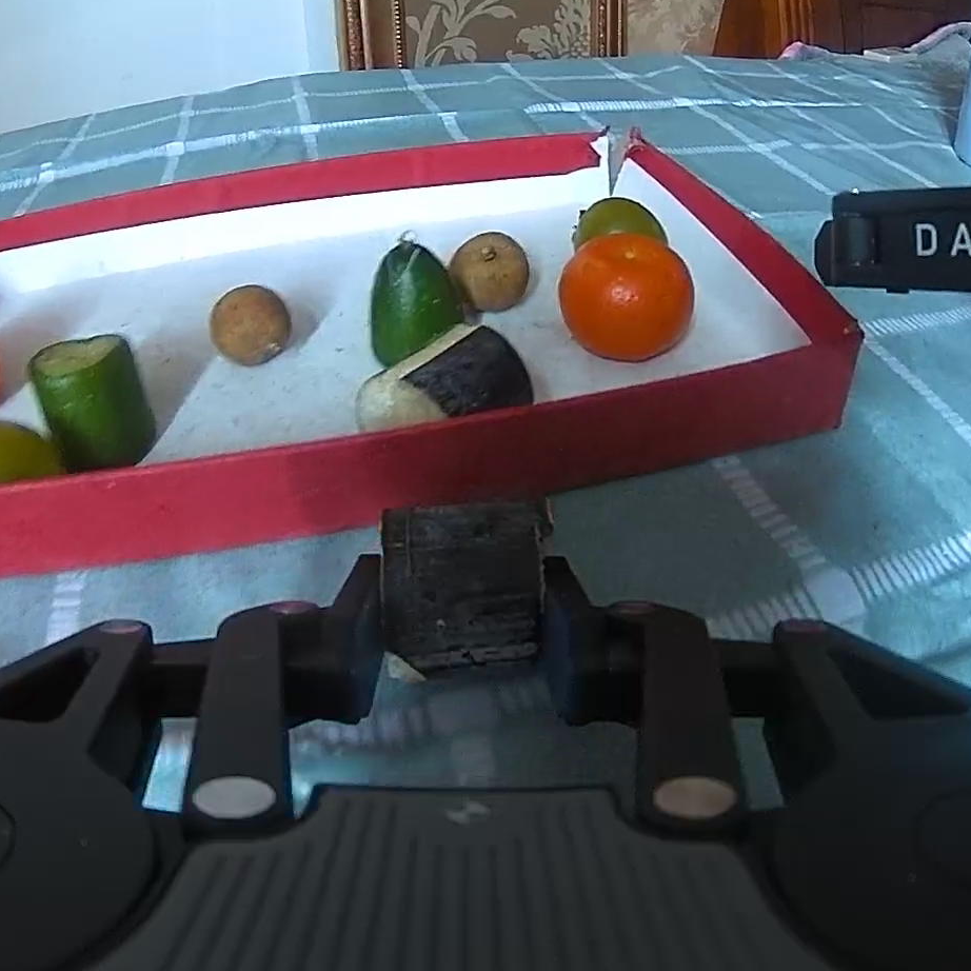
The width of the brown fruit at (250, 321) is 25 mm.
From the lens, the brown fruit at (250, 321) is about 241 mm away.
